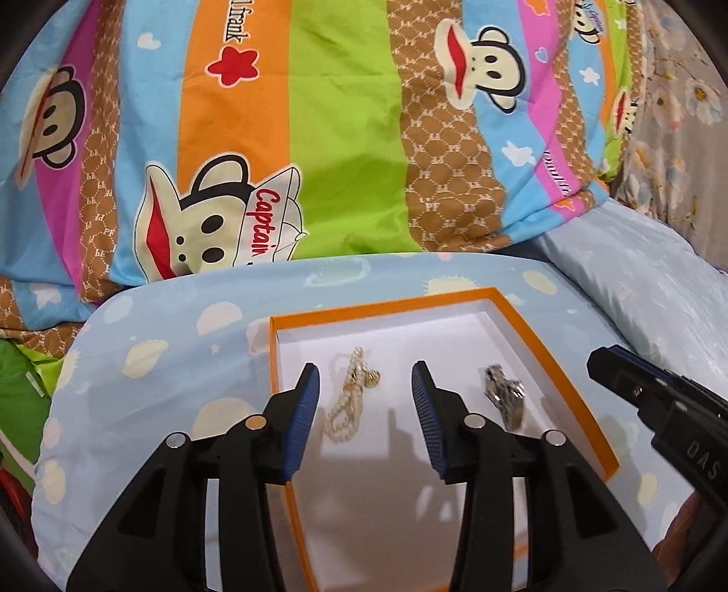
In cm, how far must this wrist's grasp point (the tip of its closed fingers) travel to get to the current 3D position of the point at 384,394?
7.3

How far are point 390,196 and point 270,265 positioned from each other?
170mm

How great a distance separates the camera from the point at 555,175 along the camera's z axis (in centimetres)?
40.4

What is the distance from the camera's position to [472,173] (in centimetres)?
34.9

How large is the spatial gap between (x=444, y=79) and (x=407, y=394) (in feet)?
1.385

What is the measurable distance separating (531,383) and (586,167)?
1.793 feet

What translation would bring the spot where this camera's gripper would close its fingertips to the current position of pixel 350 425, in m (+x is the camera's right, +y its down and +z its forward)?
(-0.009, 0.051, 0.040)

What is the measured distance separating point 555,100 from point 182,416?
75.8 centimetres

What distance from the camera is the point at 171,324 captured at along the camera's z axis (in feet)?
0.715

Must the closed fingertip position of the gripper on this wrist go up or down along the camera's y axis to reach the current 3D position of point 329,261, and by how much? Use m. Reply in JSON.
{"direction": "up", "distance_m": 0.072}

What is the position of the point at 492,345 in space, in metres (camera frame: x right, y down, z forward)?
(0.115, 0.045, 0.230)

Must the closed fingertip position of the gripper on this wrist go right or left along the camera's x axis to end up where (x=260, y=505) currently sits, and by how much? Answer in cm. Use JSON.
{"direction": "left", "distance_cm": 2.3}

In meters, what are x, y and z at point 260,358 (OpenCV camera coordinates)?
(-0.081, 0.049, 0.207)

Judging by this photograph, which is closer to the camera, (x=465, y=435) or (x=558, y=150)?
(x=465, y=435)

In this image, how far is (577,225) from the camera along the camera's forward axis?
38.1cm

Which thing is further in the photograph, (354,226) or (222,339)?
(354,226)

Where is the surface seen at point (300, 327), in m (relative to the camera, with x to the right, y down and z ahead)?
(-0.050, 0.025, 0.216)

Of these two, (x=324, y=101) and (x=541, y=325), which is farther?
(x=324, y=101)

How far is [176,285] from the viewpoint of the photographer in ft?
0.855

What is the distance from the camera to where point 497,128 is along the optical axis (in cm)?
36.1

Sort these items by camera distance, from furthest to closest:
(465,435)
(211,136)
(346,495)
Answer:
(211,136)
(346,495)
(465,435)

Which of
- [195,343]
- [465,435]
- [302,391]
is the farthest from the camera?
[195,343]

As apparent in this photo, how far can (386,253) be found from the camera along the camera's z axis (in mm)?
315

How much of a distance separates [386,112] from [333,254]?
0.196 meters

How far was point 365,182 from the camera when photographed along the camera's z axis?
1.054 feet

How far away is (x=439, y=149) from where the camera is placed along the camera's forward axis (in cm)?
34.3

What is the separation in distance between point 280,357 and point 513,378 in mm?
192
